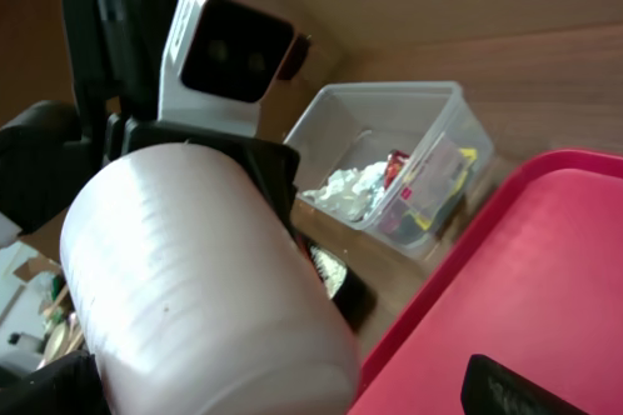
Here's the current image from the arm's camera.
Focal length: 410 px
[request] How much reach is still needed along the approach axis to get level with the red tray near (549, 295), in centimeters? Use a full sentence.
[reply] In the pointing direction, the distance still to close between the jaws and the red tray is 20.8 cm.
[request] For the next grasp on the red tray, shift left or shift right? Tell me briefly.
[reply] The red tray is positioned to the gripper's right.
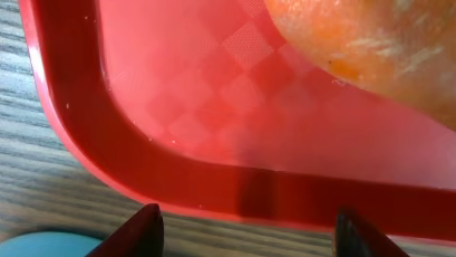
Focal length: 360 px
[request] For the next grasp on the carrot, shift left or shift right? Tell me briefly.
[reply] The carrot is positioned to the gripper's right.
